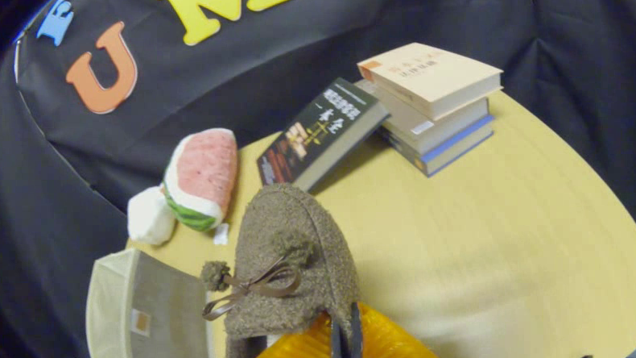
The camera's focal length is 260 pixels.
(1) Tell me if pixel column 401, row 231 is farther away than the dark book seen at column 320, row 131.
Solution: no
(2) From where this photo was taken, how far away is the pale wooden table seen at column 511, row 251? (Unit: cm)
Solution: 24.3 cm
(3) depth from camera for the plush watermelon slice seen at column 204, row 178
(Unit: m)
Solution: 0.489 m
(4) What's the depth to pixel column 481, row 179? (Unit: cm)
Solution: 34.3 cm
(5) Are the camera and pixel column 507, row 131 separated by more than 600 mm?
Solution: no
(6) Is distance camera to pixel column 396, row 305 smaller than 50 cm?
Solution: yes
